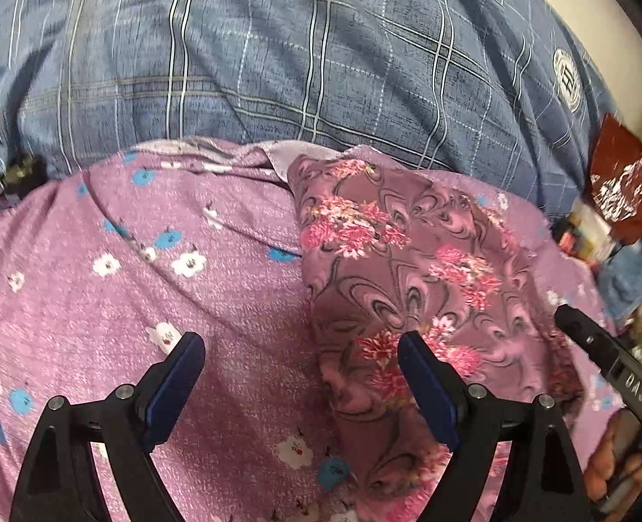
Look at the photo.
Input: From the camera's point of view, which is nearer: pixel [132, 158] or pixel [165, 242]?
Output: pixel [165, 242]
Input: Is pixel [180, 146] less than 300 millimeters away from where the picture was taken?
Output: yes
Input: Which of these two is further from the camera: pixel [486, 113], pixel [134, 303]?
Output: pixel [486, 113]
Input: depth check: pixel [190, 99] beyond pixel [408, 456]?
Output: yes
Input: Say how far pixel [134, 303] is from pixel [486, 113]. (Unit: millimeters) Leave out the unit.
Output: 412
